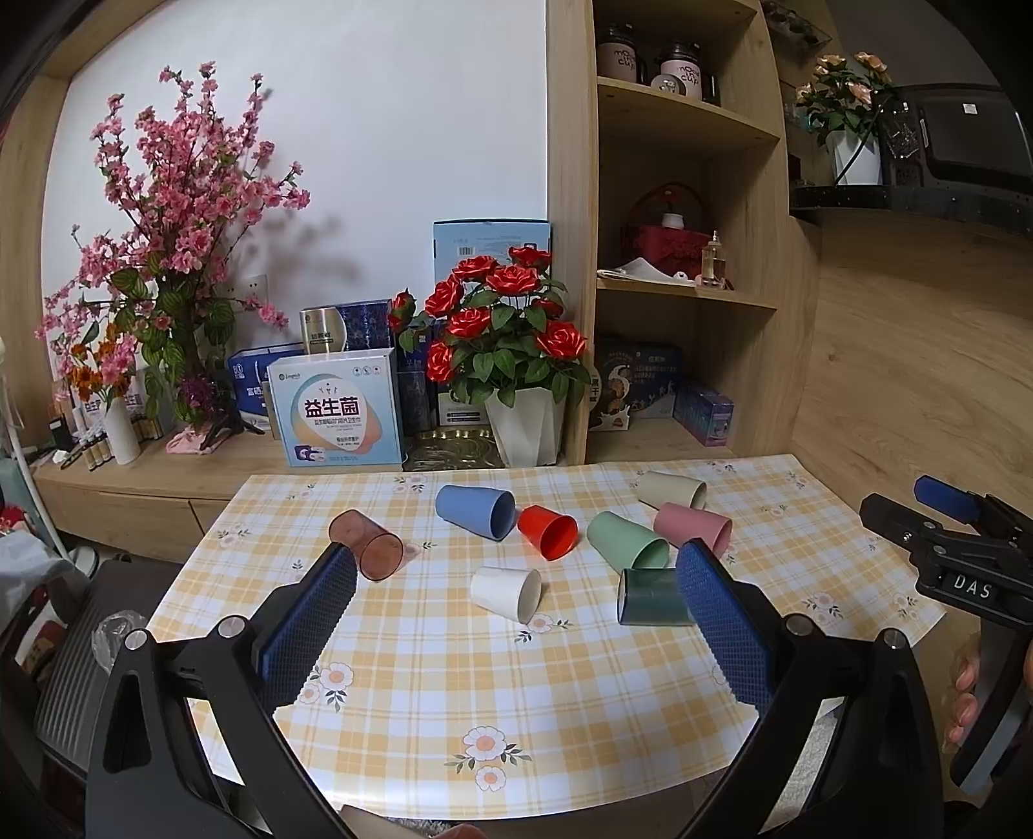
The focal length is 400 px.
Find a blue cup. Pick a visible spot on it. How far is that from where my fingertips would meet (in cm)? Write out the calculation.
Where the fingertips would meet: at (513, 532), depth: about 13.1 cm
Blue cup: at (485, 511), depth: about 53.1 cm
Ahead = object depth - fingertip depth = 53.1 - 13.1 = 40.0 cm
Right of the fingertips: about -3.8 cm
Down from the fingertips: about 7.7 cm
Total distance = sqrt(ahead^2 + right^2 + down^2) = sqrt(40.0^2 + (-3.8)^2 + 7.7^2) = 40.9 cm
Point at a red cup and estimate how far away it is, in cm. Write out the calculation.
Pixel: (550, 531)
Opposite edges: (530, 506), (569, 550)
Apparent size = sqrt((569 - 530)^2 + (550 - 506)^2) = 59 px
Actual size: about 8.5 cm
Depth = focal length * actual size / apparent size = 400 * 8.5 / 59 = 57.6 cm
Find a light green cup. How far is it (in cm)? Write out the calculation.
Pixel: (625, 543)
Opposite edges: (616, 571), (637, 523)
Apparent size = sqrt((637 - 616)^2 + (571 - 523)^2) = 52 px
Actual size: about 6.6 cm
Depth = focal length * actual size / apparent size = 400 * 6.6 / 52 = 50.8 cm
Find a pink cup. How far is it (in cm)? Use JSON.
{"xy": [676, 523], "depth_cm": 51.4}
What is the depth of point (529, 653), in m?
0.382
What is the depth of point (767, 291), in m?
0.681
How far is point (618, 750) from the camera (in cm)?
26.7
